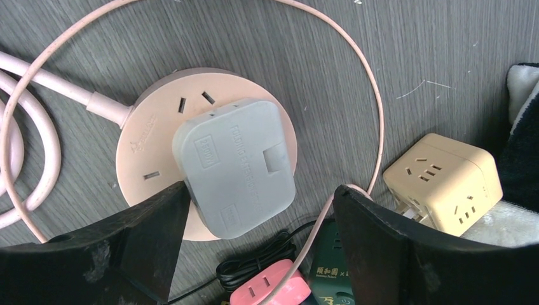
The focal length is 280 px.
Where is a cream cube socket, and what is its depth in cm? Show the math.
Position in the image: (442, 180)
Opposite edges: (414, 210), (482, 149)
Size in pixels = √((482 − 414)² + (210 − 149)²) = 91 px
Physical size ≈ 6.4 cm
Distance = focal length × physical size ÷ size in pixels = 280 × 6.4 ÷ 91 = 19.7 cm
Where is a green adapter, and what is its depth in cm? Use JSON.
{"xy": [328, 279], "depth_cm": 19.0}
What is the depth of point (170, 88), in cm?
13.2
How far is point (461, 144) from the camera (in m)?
0.206
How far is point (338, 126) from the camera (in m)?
0.206
